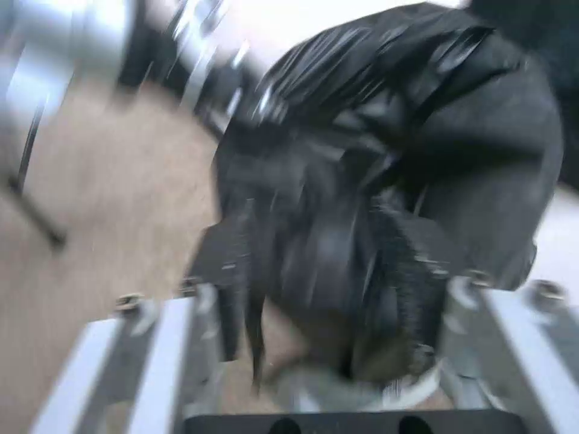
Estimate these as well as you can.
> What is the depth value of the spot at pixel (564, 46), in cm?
38.0 cm
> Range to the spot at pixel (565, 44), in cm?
38.0 cm
